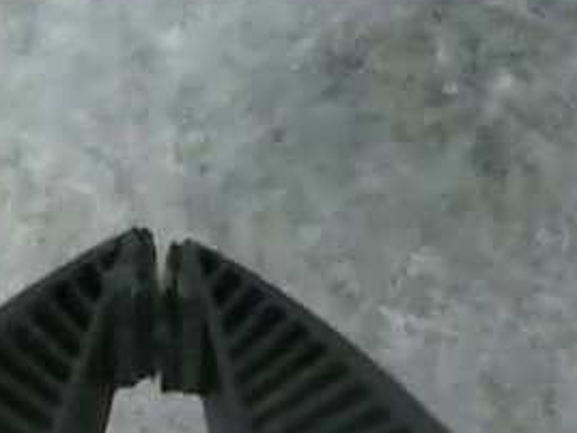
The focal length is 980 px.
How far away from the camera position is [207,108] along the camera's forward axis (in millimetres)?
193

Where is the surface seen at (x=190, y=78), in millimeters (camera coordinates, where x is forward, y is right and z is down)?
(192, -19, -27)

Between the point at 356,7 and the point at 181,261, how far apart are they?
3.45 inches

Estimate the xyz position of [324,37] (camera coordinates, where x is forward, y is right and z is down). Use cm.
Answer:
(19.3, 0.7, -3.5)

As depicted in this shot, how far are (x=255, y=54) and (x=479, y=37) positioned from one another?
44 mm

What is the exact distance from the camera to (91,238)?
0.635 ft

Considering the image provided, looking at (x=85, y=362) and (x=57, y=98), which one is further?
(x=57, y=98)

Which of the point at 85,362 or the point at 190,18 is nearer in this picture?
the point at 85,362

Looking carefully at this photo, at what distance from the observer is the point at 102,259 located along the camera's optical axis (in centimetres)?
12.4

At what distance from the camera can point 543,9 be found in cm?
19.5

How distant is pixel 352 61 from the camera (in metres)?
0.194

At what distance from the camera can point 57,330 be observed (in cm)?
11.2

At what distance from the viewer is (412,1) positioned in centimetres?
19.4

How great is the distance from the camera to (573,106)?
0.197 metres

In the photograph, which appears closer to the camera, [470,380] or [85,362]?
[85,362]

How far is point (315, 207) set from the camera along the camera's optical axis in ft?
0.642

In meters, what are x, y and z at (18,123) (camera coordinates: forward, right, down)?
(0.191, -0.054, -0.018)

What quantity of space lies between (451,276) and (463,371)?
0.018 meters

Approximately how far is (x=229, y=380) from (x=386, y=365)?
3.88 inches
